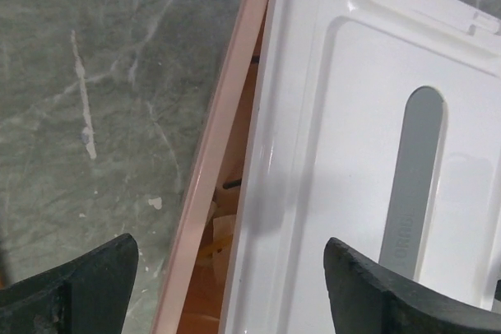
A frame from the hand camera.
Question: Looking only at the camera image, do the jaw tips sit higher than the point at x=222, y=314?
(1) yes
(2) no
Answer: 1

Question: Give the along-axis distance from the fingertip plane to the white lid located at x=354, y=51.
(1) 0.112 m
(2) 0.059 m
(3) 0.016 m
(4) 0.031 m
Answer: 1

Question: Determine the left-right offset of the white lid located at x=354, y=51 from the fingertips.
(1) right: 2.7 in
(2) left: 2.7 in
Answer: 1

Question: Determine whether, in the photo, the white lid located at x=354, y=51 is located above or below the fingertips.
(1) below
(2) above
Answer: 2

